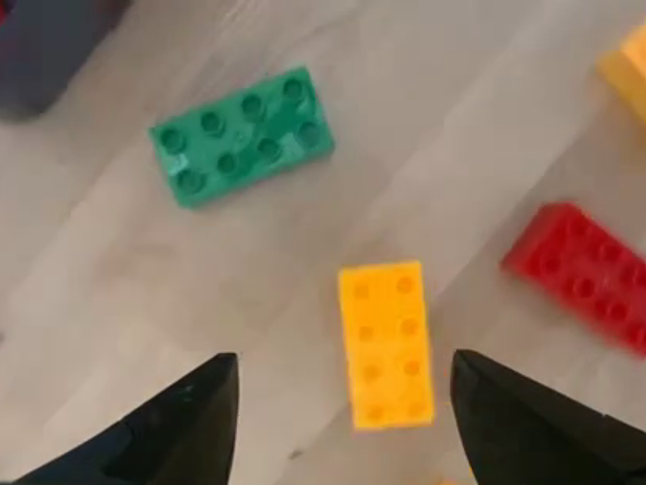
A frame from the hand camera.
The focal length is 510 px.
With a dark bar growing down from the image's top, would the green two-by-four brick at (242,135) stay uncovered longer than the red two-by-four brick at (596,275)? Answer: no
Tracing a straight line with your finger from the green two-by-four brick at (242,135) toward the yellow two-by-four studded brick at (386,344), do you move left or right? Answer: right
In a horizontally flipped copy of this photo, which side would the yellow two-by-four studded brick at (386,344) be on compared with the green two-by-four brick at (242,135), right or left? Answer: left
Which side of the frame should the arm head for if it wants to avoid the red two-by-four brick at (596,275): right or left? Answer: left
